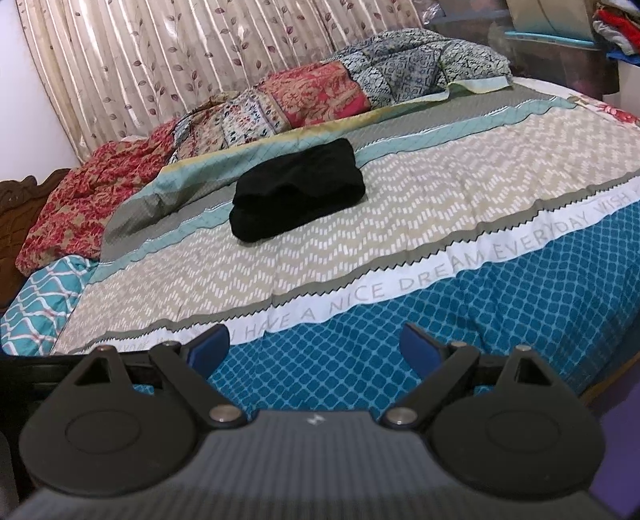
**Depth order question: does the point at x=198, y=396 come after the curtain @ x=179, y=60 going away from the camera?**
no

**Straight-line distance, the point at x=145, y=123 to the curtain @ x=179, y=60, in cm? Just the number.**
37.9

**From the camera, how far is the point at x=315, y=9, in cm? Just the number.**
106.7

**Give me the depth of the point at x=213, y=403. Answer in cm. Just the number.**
5.9

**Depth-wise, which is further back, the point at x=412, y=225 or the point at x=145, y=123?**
point at x=145, y=123

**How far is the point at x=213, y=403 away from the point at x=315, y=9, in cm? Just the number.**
158.3

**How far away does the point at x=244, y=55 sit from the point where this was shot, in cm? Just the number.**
117.0

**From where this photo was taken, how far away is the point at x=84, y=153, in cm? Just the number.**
125.3

